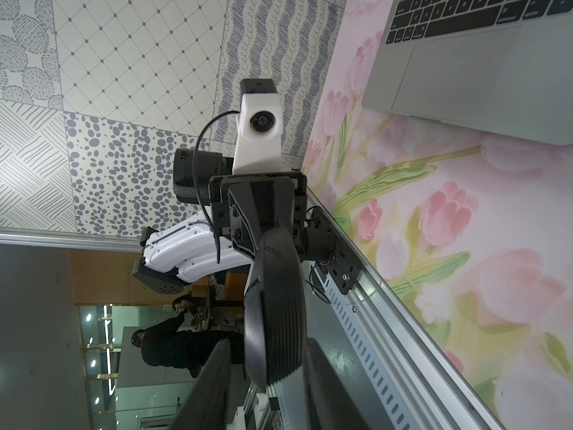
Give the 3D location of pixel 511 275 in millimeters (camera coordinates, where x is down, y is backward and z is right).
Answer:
(53, -256, 208)

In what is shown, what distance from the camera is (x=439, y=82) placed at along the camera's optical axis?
33.2 centimetres

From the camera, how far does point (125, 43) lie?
0.517m

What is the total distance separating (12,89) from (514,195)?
2.883ft

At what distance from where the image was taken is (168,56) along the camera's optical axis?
0.552 m

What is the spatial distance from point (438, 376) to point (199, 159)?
1.224ft

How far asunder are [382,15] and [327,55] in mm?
226

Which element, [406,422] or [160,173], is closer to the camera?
[406,422]

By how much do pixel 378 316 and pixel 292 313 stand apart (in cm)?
33.2

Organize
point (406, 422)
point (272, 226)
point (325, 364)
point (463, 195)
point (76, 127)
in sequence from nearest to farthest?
point (325, 364) < point (272, 226) < point (463, 195) < point (406, 422) < point (76, 127)

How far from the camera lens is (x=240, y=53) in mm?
595

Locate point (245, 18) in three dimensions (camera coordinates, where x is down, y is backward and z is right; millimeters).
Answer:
(-424, -567, -97)

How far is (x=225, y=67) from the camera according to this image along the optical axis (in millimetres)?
598

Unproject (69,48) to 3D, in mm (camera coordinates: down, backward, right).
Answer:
(-332, -488, -465)

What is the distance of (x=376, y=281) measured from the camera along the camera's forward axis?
41.5cm

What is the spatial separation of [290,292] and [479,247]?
254 mm

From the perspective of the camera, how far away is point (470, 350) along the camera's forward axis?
28.3 cm

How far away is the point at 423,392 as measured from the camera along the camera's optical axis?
32.6cm

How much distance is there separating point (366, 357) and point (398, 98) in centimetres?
38.0

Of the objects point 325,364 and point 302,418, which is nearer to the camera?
point 325,364

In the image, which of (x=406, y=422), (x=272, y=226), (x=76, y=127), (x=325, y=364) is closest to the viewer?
(x=325, y=364)

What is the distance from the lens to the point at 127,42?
20.32 inches

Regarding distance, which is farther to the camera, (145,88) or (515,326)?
(145,88)
